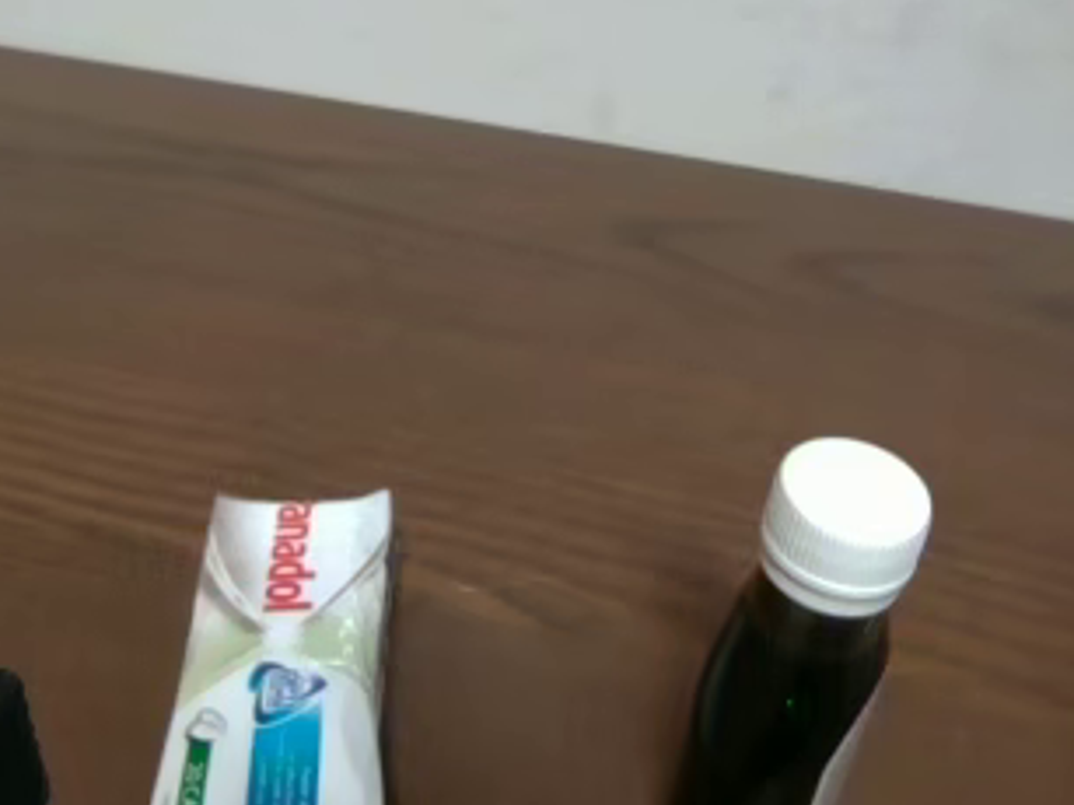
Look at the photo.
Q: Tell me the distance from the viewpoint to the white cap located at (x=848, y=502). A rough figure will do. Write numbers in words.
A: twenty-one centimetres
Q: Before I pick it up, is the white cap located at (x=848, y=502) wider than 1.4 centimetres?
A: yes
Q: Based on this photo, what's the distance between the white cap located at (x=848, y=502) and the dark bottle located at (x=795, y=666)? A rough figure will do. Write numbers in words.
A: three centimetres
